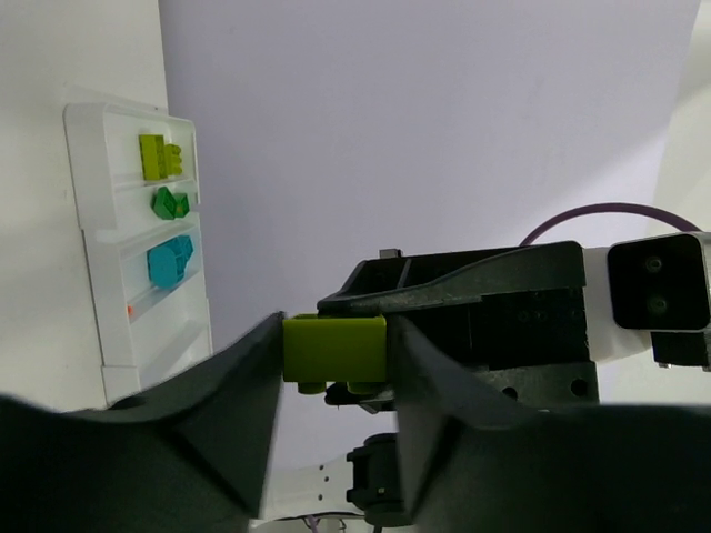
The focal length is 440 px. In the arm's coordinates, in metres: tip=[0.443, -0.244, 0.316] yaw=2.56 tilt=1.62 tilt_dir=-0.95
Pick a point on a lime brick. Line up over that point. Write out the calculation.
Lime brick: at (333, 349)
Going straight down, the gripper lands: left of the image
Offset right in the image ≈ 0.011 m
Offset up in the image ≈ -0.014 m
Image right, in the arm's axes = (cos(yaw), sin(yaw)) = (cos(2.56), sin(2.56)) = (-0.836, 0.549)
Image up, in the arm's axes = (-sin(yaw), cos(yaw)) = (-0.549, -0.836)
Move = offset right × image right + offset up × image up = 0.011 × (-0.836, 0.549) + (-0.014) × (-0.549, -0.836) = (-0.002, 0.018) m
Target = tip + move = (0.443, -0.244) + (-0.002, 0.018) = (0.441, -0.226) m
Length of the move = √((-0.002)² + 0.018²) = 0.018 m
Lined up before the move (within 0.02 m)? 0.018 < 0.02, so yes
